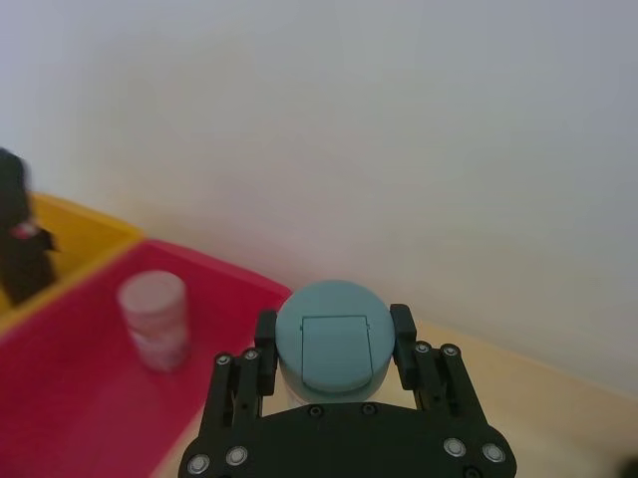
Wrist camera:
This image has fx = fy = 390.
Question: Estimate the true distance between pixel (61, 364) and pixel (536, 280). Give it in cm. Number only.
Answer: 41.6

Question: distance camera pixel (61, 364)
Give it in cm. Number only.
Answer: 33.7

Question: Any idea how far pixel (505, 347) is from pixel (316, 62) in cm? Number only.
Answer: 31.5

Question: Quick one: depth of pixel (316, 62) in cm? Number only.
Answer: 31.5

Question: I'd like to know which is nearer the camera: pixel (505, 347) or pixel (27, 450).
Answer: pixel (27, 450)

